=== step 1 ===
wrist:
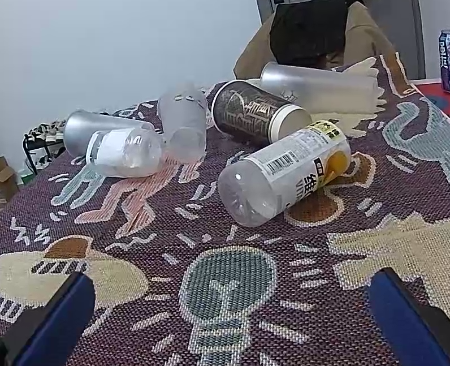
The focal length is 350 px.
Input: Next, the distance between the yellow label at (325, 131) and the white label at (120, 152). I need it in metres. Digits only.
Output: 0.267
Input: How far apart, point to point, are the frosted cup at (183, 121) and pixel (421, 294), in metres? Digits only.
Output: 0.394
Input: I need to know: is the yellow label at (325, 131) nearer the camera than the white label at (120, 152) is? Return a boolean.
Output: true
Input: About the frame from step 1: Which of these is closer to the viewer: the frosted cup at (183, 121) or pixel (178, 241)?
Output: pixel (178, 241)
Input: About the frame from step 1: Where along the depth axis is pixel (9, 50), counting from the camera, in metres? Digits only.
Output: 1.934
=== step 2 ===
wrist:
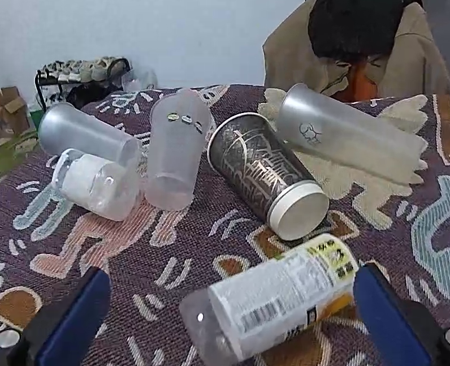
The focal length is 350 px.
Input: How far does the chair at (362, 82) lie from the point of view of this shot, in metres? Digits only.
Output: 0.911
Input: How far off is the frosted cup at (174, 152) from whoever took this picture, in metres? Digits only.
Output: 0.403
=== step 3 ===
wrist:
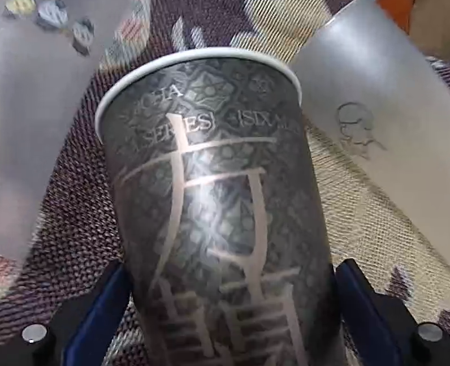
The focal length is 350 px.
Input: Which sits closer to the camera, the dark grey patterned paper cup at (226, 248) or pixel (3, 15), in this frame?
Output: dark grey patterned paper cup at (226, 248)
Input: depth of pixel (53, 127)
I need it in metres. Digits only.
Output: 0.138
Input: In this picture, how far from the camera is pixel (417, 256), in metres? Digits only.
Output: 0.189
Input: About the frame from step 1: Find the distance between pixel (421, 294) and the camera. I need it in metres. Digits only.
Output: 0.207
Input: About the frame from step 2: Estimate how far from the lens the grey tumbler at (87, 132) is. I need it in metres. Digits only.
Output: 0.455
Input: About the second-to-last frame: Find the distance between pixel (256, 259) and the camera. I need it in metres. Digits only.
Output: 0.332
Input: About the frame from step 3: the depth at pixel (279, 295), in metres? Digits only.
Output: 0.093
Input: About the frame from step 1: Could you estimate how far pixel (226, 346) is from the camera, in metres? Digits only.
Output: 0.220
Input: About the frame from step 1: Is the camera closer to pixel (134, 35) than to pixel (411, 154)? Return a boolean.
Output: false
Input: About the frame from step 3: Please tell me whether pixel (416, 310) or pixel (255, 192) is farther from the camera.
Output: pixel (416, 310)
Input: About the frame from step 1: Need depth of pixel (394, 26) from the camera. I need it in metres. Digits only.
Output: 1.625
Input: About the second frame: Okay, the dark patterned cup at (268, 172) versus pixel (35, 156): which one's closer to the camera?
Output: dark patterned cup at (268, 172)
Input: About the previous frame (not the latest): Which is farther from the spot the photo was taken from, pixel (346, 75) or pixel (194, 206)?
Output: pixel (346, 75)
